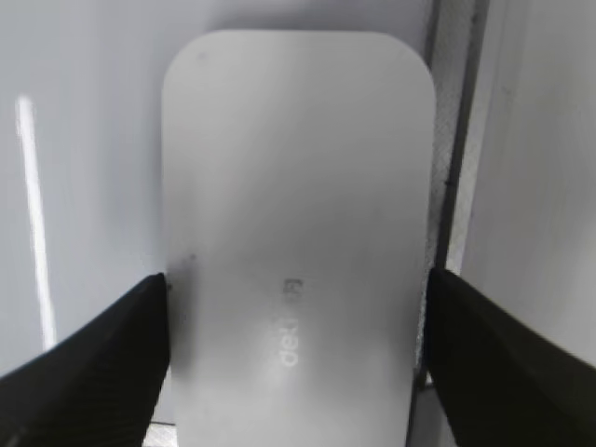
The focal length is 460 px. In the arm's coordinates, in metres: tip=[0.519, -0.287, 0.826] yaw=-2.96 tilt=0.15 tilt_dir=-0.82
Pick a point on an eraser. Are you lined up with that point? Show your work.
Eraser: at (298, 205)
Where the gripper would land: (295, 302)
Gap right in the picture ≈ 0.001 m
Gap up in the picture ≈ 0.028 m
Picture right, in the arm's axes = (cos(yaw), sin(yaw)) = (cos(-2.96), sin(-2.96)) = (-0.984, -0.181)
Picture up, in the arm's axes = (-sin(yaw), cos(yaw)) = (0.181, -0.984)
Move = gap right × picture right + gap up × picture up = 0.001 × (-0.984, -0.181) + 0.028 × (0.181, -0.984) = (0.004, -0.028) m
Goal = tip + move = (0.519, -0.287) + (0.004, -0.028) = (0.523, -0.315) m
Distance to move = √(0.004² + (-0.028)²) = 0.028 m
Lined up (within 0.02 m)? 0.028 ≥ 0.02, so no
